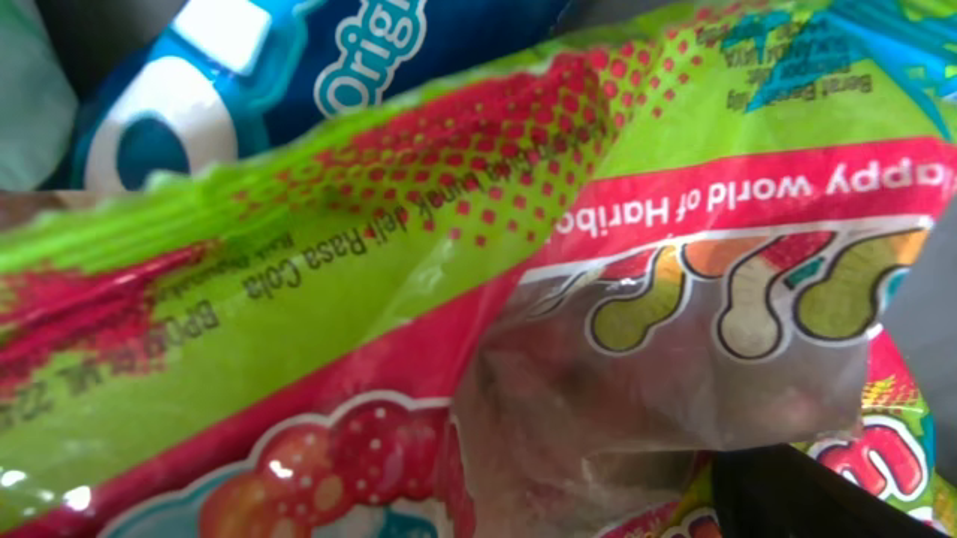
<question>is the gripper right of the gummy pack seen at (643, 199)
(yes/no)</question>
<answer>No</answer>
